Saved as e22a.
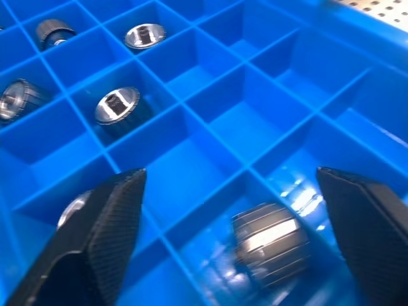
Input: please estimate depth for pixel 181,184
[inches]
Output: 6.0 inches
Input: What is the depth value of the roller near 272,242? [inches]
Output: 4.0 inches
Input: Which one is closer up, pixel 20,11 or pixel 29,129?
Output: pixel 29,129
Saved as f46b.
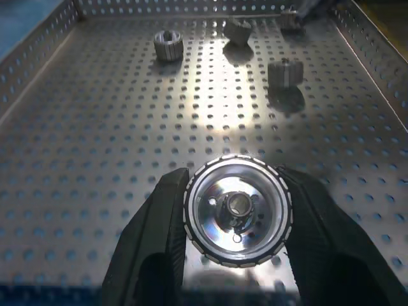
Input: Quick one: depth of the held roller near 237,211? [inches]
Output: 3.3 inches
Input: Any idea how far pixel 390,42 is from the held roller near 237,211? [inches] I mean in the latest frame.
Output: 11.2 inches
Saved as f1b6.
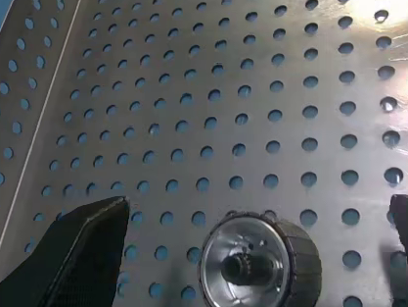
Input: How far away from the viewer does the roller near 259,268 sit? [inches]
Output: 4.3 inches
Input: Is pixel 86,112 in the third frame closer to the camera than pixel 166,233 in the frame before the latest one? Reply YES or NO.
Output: NO
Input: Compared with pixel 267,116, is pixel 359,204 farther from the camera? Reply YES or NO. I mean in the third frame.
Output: NO
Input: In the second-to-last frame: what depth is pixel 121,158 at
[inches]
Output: 8.5 inches
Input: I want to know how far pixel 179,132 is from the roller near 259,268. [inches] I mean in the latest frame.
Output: 3.4 inches
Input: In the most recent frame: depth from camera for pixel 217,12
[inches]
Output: 8.0 inches
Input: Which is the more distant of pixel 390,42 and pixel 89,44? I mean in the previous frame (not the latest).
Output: pixel 89,44
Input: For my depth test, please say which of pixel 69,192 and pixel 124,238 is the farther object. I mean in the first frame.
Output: pixel 69,192
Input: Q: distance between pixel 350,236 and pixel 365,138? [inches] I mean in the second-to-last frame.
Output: 7.4 inches
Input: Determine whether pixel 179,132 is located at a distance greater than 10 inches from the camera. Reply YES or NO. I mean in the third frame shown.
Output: NO
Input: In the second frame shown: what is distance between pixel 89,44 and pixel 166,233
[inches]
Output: 14.4 inches
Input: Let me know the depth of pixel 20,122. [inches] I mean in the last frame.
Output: 8.3 inches
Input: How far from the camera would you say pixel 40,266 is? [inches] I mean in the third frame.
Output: 2.6 inches
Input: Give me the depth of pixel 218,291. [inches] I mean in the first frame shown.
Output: 4.8 inches
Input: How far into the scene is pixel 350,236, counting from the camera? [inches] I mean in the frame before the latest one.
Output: 2.5 inches
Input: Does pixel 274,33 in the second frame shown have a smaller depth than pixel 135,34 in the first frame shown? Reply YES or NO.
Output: NO
